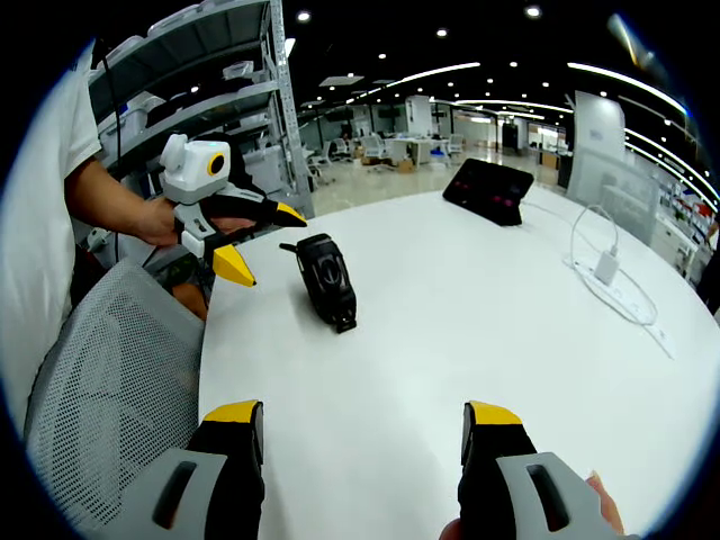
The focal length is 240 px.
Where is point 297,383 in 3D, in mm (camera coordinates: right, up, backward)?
(-63, -92, -206)

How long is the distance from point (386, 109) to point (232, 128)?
4.774m

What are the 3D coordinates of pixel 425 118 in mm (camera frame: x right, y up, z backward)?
(1468, 3980, -4514)

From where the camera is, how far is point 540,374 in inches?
6.68

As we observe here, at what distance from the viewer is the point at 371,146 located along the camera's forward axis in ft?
13.598

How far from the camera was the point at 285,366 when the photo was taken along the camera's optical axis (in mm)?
225

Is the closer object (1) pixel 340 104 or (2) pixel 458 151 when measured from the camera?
(2) pixel 458 151

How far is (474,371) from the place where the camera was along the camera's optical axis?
0.623 feet

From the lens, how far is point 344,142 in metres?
4.848

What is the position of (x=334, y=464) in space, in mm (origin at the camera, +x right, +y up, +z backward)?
(-22, -134, -141)

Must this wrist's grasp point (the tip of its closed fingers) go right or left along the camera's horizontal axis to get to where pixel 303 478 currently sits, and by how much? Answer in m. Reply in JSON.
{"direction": "left", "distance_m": 0.050}

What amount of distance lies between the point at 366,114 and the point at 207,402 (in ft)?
21.012

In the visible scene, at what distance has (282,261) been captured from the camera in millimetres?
415

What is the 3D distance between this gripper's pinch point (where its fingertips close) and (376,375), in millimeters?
81

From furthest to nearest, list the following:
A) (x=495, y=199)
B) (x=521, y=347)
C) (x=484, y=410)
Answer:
(x=495, y=199) > (x=521, y=347) > (x=484, y=410)

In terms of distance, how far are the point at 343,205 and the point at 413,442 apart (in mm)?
2690

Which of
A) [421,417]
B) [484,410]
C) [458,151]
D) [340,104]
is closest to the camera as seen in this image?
[484,410]

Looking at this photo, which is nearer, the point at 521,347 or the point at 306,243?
the point at 521,347

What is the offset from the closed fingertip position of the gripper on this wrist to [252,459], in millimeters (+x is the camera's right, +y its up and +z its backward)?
(-41, 4, 69)

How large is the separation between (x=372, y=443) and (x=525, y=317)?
211 millimetres

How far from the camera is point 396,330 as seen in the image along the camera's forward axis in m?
0.247

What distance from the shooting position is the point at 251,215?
0.269 metres

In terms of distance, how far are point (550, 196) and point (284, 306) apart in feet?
2.929

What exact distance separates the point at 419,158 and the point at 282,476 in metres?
4.343

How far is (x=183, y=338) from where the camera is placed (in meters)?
0.258

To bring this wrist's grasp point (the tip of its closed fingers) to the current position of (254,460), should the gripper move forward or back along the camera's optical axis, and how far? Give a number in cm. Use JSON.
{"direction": "back", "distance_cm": 6.6}
